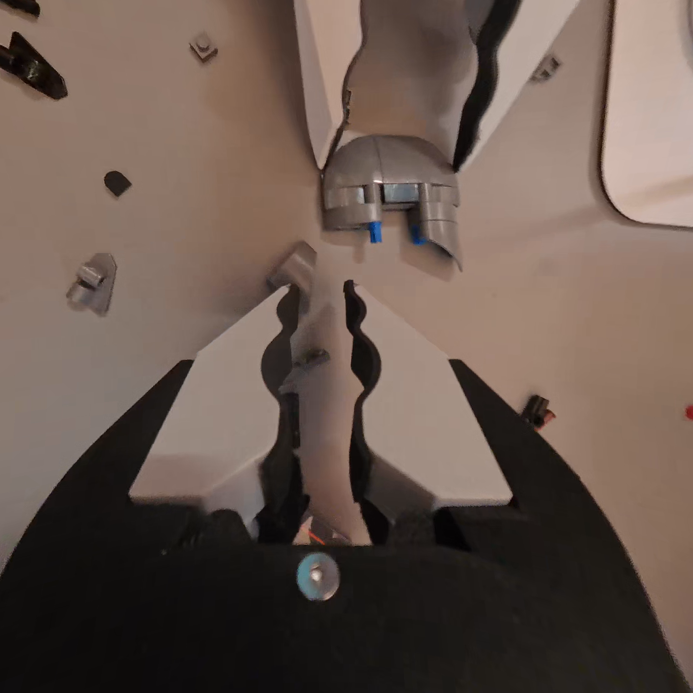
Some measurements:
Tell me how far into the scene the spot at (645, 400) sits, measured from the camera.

8.8 inches.

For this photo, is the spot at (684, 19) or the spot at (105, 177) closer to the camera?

The spot at (105, 177).

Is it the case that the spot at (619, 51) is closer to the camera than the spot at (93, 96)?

Nope.

